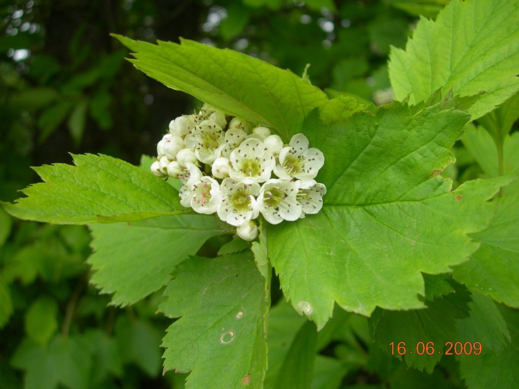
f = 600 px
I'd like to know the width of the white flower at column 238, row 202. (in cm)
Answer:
1.3
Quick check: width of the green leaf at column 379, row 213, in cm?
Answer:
7.1
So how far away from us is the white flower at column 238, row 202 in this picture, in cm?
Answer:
18.1
